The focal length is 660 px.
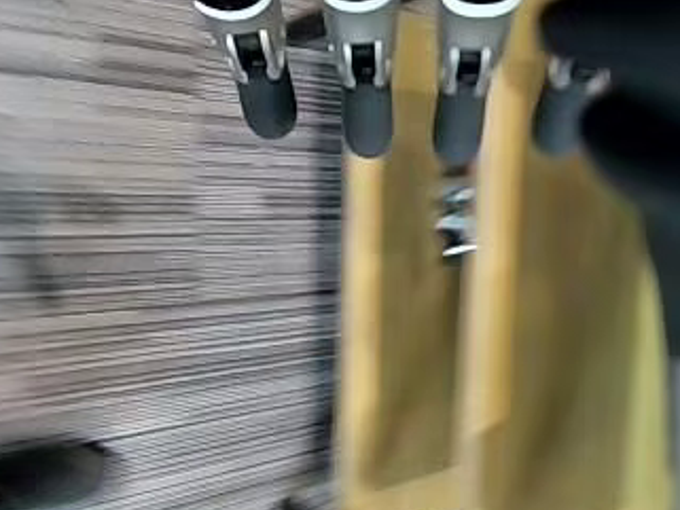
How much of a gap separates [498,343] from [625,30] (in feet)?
1.444

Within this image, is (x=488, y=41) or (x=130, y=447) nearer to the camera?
(x=488, y=41)

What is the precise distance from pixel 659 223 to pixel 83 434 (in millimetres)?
631

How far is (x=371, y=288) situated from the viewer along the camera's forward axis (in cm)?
65.7

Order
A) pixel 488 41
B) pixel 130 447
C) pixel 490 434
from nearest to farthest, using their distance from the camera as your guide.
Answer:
pixel 488 41 → pixel 490 434 → pixel 130 447

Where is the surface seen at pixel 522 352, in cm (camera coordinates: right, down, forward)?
(13.9, 7.5, 48.8)

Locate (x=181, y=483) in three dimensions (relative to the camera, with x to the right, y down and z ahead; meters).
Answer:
(-0.150, 0.223, 0.677)

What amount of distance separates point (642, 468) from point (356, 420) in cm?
27.7

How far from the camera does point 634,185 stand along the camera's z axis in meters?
0.073

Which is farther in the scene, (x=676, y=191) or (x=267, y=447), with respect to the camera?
(x=267, y=447)

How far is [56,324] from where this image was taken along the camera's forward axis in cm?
60.6

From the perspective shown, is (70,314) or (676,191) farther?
(70,314)

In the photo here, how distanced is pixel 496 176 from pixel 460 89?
346 millimetres

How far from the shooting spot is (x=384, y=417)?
2.232ft

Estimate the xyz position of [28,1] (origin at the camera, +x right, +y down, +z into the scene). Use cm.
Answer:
(-23.9, -20.0, 57.2)

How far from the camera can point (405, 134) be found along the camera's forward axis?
650 mm

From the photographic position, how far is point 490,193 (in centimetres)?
47.5

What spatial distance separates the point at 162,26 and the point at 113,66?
5.6 centimetres

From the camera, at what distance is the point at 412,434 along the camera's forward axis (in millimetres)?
685

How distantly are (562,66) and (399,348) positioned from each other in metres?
0.577

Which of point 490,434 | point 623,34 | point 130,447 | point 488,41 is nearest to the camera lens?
point 623,34

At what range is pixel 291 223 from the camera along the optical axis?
0.700m

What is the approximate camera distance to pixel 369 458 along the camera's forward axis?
2.218ft
